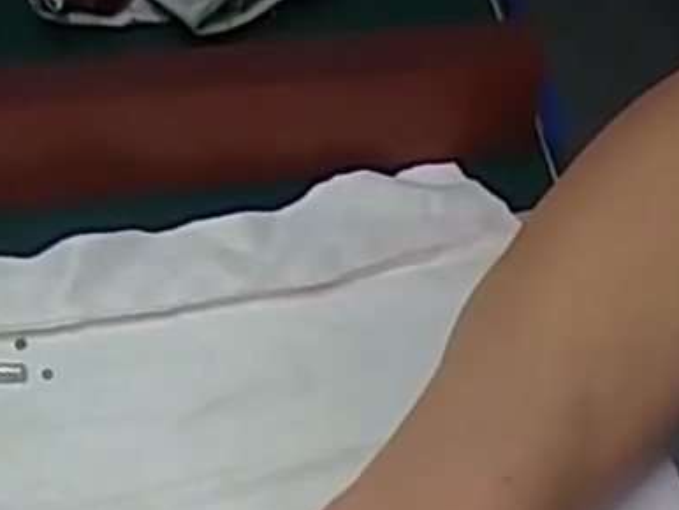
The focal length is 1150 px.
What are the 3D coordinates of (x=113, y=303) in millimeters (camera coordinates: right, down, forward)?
(-68, 15, 342)

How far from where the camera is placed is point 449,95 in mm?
383

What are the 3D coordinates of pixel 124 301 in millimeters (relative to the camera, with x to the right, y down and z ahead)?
(-65, 14, 343)

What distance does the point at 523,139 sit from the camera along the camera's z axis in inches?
15.81

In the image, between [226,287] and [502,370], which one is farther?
[226,287]

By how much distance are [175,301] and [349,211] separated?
0.222 feet

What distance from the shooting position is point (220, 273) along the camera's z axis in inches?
13.86

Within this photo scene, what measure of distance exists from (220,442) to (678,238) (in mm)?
129

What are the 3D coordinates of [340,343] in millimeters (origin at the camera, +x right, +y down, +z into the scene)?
(0, 26, 334)

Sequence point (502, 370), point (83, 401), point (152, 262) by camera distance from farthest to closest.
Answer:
point (152, 262) > point (83, 401) > point (502, 370)

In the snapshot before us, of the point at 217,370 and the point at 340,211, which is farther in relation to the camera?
the point at 340,211

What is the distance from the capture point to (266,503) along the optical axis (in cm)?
29.1

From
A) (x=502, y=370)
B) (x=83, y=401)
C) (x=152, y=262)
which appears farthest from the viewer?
(x=152, y=262)

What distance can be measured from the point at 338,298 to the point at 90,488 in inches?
3.76

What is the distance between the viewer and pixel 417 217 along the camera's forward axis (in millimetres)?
375

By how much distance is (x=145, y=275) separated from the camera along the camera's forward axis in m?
0.35

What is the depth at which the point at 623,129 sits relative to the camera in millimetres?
335

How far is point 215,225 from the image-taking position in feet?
1.21

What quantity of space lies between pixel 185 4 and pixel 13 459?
208mm

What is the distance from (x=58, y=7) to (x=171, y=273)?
14.3 centimetres

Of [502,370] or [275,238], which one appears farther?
[275,238]

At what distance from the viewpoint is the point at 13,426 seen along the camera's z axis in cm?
31.0

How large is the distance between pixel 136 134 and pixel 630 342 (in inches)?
7.11
